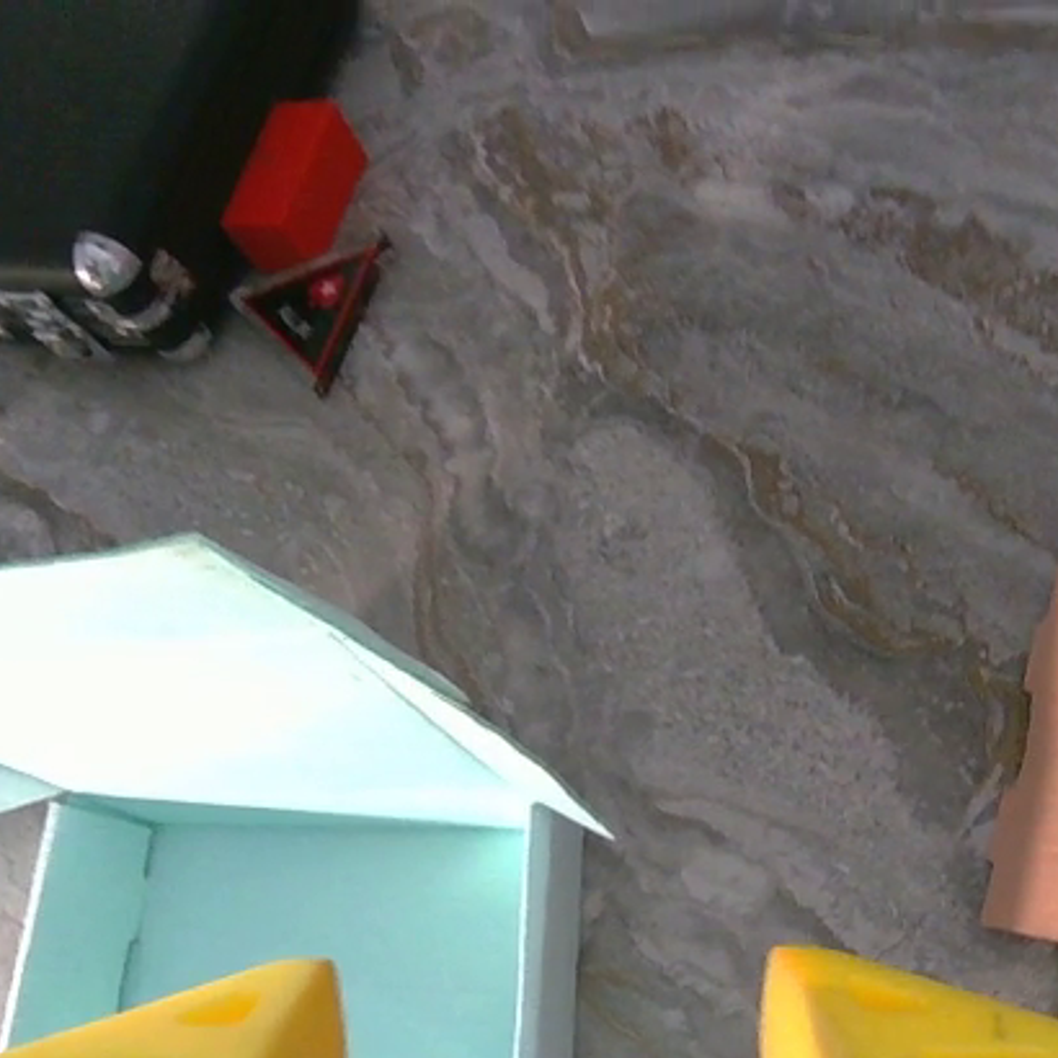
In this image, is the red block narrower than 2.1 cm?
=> No
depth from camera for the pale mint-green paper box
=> 27.1 cm
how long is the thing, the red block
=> 6.8 cm
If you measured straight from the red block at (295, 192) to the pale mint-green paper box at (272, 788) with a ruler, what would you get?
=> 23.4 cm
